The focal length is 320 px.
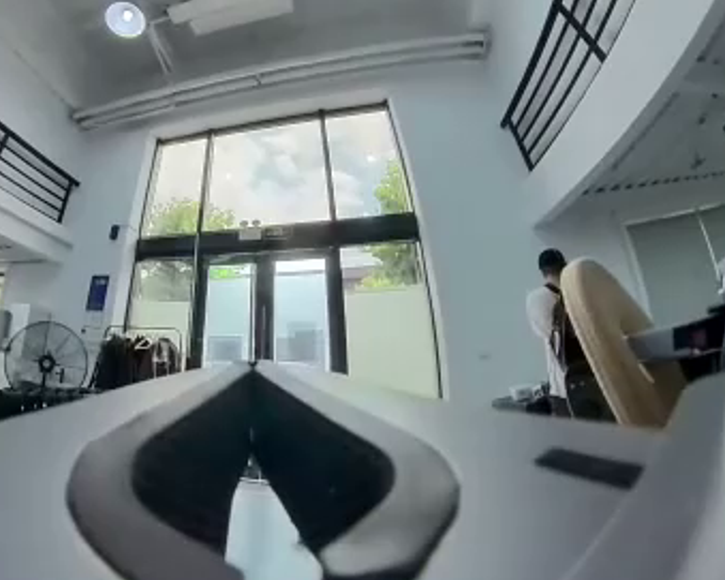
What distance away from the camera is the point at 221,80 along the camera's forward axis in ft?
10.59

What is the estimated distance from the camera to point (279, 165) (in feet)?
12.44

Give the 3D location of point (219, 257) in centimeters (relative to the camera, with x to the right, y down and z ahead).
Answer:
(-163.3, -32.6, 347.4)

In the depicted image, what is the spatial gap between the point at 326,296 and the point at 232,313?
1.05m

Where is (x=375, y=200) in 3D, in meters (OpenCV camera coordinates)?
(0.178, -1.019, 3.719)

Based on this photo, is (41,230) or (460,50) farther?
(460,50)

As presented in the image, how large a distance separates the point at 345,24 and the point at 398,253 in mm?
3367

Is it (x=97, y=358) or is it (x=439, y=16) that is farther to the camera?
(x=439, y=16)

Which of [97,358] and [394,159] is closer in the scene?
[97,358]

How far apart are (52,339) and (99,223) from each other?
1.70 m

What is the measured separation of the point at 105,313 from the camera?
2956 mm

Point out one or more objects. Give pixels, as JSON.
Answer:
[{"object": "lid", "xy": [612, 341]}]

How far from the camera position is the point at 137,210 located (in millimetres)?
3350

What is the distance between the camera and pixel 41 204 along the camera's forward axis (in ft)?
8.79

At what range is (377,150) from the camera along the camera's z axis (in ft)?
12.67

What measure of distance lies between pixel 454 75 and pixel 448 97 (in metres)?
0.43

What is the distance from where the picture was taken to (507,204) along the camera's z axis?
3482 mm

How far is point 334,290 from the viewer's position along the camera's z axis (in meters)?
3.50
